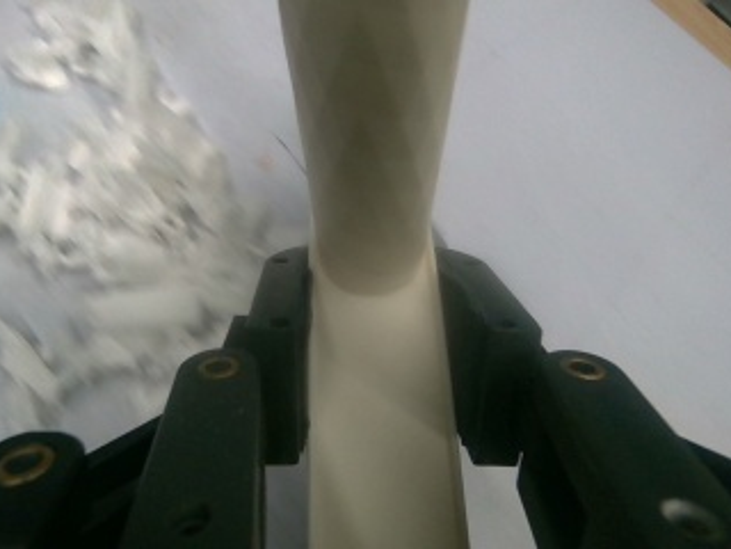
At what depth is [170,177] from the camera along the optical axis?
0.173m

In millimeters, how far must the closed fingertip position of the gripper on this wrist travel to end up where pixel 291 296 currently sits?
29

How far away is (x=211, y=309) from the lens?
0.160 meters

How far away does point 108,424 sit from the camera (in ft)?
0.452

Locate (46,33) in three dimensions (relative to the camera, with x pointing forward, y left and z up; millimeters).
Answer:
(182, 123, 93)

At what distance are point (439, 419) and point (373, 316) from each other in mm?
22

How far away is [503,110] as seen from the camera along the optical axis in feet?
0.811

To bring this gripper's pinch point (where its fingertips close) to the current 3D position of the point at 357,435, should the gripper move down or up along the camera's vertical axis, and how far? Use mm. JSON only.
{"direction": "down", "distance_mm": 20}

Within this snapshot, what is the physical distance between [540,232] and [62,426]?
0.195m

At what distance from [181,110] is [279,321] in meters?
0.141

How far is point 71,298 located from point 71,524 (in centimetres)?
11.2

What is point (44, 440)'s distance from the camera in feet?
0.191

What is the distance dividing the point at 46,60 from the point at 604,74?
0.277 meters

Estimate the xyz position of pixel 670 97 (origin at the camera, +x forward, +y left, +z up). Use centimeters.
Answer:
(29.8, -17.6, 10.3)

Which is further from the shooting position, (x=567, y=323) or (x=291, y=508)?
(x=567, y=323)

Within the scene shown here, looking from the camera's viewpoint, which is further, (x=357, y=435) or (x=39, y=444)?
(x=357, y=435)

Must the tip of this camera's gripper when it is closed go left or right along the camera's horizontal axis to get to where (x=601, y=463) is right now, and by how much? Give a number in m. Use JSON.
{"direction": "right", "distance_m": 0.025}

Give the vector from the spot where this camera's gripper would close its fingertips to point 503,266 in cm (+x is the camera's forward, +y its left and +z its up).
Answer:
(9.6, -5.6, 1.0)

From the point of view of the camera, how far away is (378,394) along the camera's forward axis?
8.5 cm

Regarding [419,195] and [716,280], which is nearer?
[419,195]

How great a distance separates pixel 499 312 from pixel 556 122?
0.206 m

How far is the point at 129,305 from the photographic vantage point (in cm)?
15.2

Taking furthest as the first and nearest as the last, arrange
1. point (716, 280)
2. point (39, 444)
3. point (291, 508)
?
point (716, 280) → point (291, 508) → point (39, 444)

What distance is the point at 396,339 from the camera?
0.299 feet

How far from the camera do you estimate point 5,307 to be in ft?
0.461

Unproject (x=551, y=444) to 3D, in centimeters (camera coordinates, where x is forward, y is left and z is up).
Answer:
(6.9, -2.5, -2.3)

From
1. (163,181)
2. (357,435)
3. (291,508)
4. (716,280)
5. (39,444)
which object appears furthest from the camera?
(716,280)
